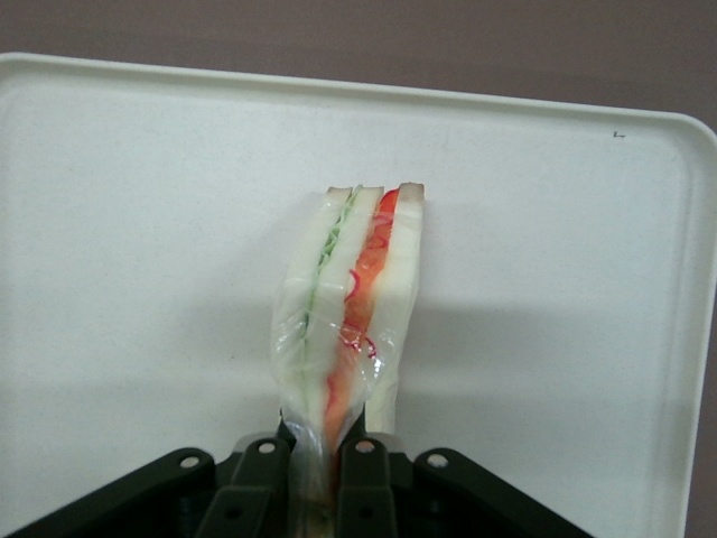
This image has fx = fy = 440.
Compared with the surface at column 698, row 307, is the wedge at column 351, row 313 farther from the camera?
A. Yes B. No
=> B.
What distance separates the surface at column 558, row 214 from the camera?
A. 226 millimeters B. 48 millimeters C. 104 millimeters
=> A.
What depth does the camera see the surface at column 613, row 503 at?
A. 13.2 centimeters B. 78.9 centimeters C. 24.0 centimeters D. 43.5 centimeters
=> C.
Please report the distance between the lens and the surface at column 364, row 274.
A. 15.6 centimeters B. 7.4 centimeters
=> A.
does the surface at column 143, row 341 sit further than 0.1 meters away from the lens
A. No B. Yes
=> B.
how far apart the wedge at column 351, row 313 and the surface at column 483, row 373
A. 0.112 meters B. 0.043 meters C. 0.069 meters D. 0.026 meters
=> A.
